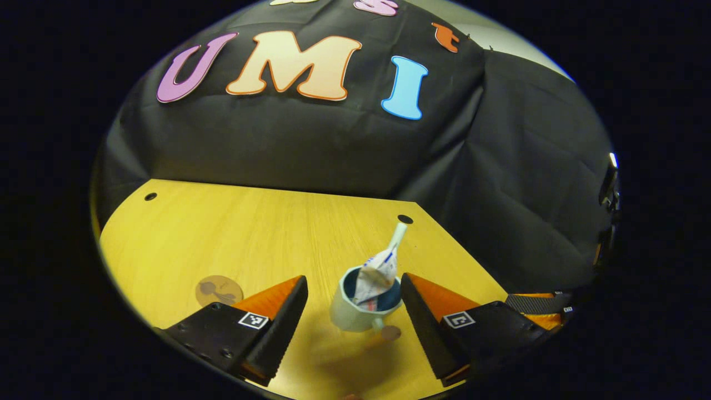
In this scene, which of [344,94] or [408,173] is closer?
[344,94]

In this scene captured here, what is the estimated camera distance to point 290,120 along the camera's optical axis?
1.387 ft

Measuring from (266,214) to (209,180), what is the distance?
27.9 cm

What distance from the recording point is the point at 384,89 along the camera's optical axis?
440mm

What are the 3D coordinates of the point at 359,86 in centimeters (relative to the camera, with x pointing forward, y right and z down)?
(42.1, 1.3, -39.1)

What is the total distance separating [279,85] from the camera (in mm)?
348

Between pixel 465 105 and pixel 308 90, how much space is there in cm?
61.6

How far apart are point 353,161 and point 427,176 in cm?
32.5

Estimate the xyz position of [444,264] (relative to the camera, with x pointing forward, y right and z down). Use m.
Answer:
(0.384, 0.225, 0.174)

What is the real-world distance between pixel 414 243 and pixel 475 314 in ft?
1.30

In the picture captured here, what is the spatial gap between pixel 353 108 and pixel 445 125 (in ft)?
1.23

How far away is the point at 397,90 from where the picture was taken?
17.66 inches

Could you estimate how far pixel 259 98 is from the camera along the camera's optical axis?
350mm

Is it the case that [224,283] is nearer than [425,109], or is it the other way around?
[224,283]

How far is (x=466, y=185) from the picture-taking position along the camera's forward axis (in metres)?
0.66

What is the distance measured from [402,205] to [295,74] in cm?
61.8

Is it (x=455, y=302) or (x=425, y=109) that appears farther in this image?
(x=425, y=109)

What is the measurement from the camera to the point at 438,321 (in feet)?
0.23

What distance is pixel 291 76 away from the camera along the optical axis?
1.124 ft

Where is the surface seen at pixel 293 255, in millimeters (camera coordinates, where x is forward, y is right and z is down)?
(309, -116, 111)

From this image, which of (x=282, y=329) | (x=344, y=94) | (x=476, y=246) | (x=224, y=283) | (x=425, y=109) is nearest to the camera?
(x=282, y=329)

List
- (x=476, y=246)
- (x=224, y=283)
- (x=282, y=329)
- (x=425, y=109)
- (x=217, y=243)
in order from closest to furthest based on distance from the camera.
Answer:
(x=282, y=329) < (x=224, y=283) < (x=217, y=243) < (x=425, y=109) < (x=476, y=246)

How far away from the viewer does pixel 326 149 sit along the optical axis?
1.676 feet
